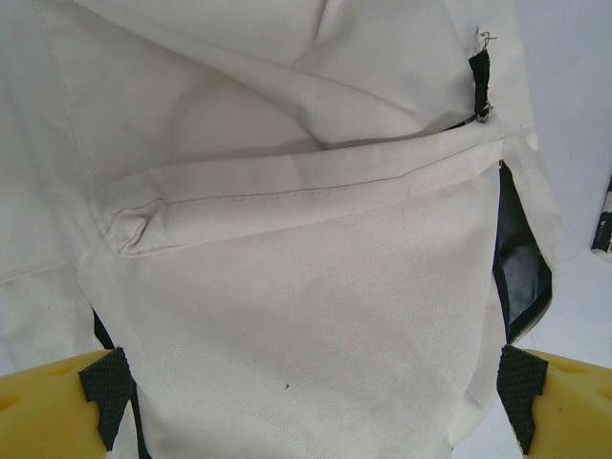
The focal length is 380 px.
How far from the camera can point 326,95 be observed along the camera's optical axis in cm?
22.5

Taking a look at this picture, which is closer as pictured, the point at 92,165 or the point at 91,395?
the point at 91,395

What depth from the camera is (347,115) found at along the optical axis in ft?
0.734

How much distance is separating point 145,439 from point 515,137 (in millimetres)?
310

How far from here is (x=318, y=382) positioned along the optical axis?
212 mm

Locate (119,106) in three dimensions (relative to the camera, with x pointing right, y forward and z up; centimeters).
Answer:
(-10.9, 21.6, 7.0)

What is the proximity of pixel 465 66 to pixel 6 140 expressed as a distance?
293 mm

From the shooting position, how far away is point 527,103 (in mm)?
284

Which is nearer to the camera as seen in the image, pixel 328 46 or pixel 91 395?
pixel 91 395

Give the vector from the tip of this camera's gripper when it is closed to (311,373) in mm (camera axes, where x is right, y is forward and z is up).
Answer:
(1, 119, -48)

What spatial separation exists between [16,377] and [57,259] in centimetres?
17.0

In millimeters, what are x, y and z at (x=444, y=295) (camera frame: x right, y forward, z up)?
(88, 239, -43)

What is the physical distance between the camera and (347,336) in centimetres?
22.3

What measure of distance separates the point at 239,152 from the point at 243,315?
95 millimetres

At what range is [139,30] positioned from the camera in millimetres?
220

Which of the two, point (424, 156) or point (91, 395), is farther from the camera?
point (424, 156)

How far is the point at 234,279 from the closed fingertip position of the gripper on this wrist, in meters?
0.131

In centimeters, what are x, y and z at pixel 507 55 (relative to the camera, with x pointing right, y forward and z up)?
(14.8, 27.4, 12.6)

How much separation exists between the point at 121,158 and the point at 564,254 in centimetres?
35.4

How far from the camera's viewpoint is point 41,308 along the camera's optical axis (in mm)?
225

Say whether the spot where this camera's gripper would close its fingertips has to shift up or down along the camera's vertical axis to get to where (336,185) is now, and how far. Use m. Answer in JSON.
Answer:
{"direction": "up", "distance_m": 0.058}

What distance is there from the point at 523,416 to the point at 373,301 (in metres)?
0.146

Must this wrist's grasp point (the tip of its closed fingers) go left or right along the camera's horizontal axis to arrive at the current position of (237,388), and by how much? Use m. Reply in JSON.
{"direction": "left", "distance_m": 0.040}

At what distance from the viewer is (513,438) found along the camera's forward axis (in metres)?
0.295

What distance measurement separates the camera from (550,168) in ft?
1.074
